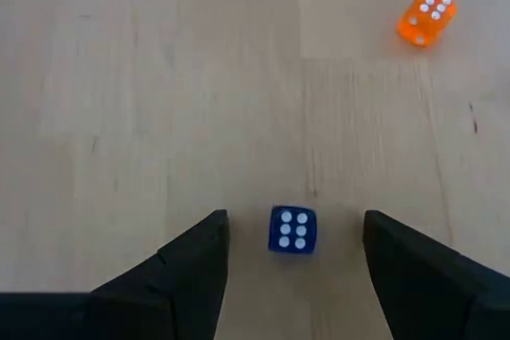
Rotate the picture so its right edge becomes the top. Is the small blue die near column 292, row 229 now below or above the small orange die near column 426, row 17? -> below
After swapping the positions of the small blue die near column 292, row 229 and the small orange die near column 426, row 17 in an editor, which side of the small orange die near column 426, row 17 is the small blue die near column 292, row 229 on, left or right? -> right
